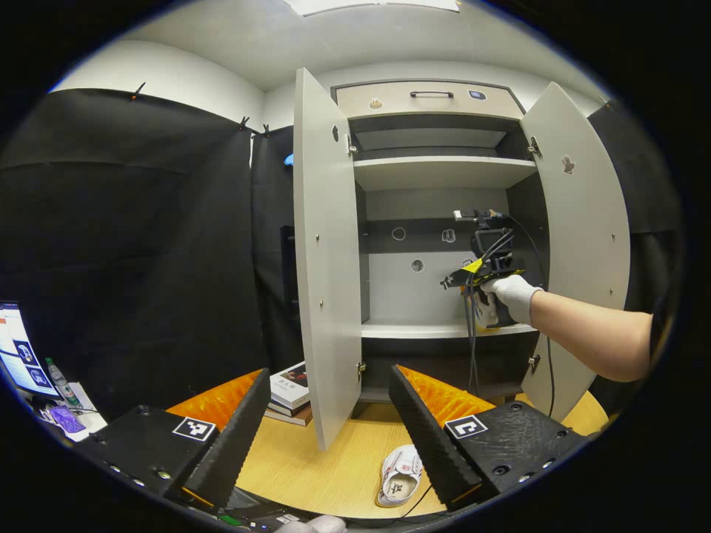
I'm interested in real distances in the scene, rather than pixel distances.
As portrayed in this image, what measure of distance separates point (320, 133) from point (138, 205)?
736mm

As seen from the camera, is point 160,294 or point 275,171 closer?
point 160,294

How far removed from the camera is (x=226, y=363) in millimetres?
847

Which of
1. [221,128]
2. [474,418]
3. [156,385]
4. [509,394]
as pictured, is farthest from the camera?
[221,128]

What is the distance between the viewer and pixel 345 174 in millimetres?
425

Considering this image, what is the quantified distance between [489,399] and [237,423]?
1.928 feet

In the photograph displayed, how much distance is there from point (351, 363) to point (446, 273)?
438mm

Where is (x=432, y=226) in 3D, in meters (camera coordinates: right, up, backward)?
(0.242, 0.142, -0.700)

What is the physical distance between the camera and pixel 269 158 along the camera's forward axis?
104.8 cm

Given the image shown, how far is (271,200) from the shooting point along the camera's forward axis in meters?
1.054

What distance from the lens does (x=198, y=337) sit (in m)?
0.757

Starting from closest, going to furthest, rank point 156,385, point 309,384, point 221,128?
point 309,384 < point 156,385 < point 221,128

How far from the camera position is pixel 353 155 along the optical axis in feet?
1.685

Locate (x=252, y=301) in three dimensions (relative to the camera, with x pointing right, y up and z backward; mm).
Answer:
(-476, -186, -1011)

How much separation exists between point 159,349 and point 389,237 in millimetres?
946

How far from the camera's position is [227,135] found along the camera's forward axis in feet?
2.785

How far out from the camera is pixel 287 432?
0.462 meters

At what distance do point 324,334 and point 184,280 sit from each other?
2.407 feet

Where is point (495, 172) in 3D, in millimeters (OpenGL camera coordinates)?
(363, 269, -486)

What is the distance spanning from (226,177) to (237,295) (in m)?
0.616

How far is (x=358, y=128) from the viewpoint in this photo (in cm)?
51.2

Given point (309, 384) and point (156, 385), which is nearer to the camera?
point (309, 384)

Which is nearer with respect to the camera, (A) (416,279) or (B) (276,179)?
(A) (416,279)
